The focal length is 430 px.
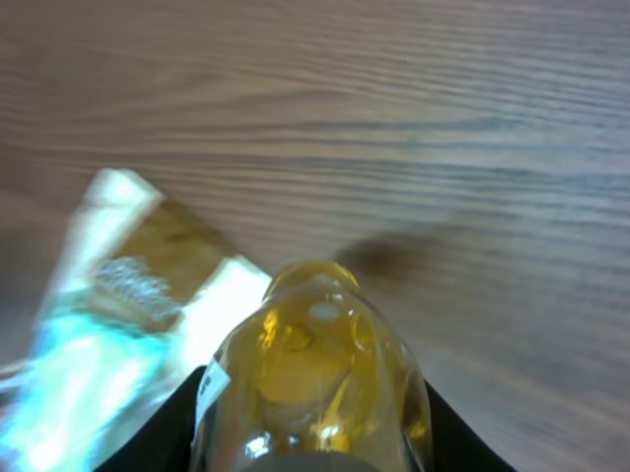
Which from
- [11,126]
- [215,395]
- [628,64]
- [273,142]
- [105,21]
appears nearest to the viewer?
[215,395]

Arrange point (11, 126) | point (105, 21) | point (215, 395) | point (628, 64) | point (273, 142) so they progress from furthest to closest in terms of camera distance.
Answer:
point (11, 126) > point (105, 21) > point (273, 142) > point (628, 64) > point (215, 395)

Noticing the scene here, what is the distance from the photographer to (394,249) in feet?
0.761

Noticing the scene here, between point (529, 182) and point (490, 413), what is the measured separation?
118mm

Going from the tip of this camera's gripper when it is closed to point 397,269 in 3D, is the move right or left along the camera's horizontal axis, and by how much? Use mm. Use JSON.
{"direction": "right", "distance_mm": 44}

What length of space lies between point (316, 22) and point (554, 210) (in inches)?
6.57

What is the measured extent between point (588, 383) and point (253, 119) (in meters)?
0.229

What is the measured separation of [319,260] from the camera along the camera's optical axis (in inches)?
9.77

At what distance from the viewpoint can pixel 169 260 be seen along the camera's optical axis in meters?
0.263

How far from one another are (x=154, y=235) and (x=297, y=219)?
0.307 feet

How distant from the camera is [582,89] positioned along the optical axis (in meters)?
0.197

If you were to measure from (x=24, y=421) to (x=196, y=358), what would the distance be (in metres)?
0.113

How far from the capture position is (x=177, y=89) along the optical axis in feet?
0.941

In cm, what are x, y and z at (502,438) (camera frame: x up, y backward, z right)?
(-10.3, -21.3, 9.5)

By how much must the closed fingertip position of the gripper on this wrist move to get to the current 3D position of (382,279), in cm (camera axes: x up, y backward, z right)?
(1.0, -14.0, 3.7)

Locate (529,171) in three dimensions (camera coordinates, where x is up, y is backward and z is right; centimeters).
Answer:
(3.2, -20.6, 10.5)

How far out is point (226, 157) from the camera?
0.893 feet

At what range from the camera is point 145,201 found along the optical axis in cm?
28.1

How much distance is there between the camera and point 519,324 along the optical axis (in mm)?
209

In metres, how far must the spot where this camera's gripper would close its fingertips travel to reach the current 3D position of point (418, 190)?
0.154

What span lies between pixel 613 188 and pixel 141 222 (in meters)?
0.264

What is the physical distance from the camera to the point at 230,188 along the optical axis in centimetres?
27.2

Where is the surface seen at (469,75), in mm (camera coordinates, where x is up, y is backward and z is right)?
(83, -216, 79)

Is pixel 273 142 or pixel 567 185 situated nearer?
pixel 567 185

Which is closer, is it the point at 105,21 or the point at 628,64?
the point at 628,64

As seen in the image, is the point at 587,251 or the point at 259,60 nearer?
the point at 587,251

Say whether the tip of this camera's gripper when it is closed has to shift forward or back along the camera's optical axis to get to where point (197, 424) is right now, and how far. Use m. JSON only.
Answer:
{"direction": "back", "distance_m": 0.020}
